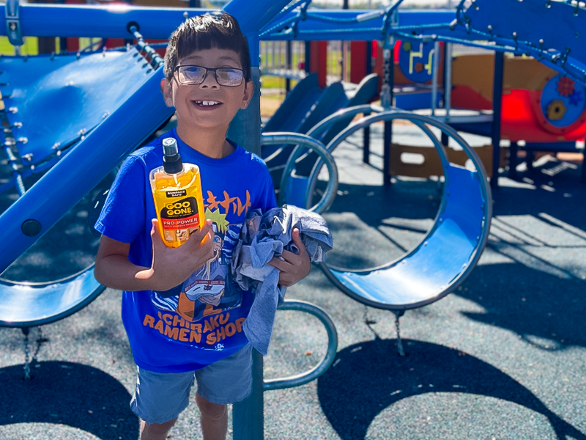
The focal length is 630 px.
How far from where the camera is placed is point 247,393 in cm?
181

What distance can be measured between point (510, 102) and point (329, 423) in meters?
5.67

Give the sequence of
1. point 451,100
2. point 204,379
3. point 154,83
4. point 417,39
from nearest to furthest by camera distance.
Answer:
point 154,83 → point 204,379 → point 417,39 → point 451,100

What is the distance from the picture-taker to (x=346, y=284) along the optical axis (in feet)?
10.4

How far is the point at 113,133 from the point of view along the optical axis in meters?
1.45

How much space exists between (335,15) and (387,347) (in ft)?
6.26

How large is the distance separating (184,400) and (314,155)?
467cm

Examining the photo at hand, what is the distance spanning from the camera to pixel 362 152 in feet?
29.2

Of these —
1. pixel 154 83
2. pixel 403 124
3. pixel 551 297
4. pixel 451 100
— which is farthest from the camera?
pixel 403 124

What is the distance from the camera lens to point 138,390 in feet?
5.69

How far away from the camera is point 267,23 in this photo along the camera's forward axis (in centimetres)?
166

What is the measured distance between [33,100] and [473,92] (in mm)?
5746

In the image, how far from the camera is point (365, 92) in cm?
610

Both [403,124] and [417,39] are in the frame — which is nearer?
[417,39]

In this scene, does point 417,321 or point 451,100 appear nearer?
point 417,321

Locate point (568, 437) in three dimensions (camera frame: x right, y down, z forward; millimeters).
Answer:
(1096, 865, 2489)

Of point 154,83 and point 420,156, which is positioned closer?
point 154,83

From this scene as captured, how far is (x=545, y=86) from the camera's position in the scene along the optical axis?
694cm

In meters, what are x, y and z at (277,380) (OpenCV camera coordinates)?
(-0.06, 0.62, 2.43)

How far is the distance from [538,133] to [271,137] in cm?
563

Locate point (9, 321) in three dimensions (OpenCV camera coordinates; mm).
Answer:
(-1278, 458, 2875)

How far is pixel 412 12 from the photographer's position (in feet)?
11.8

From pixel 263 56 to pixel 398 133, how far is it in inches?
123
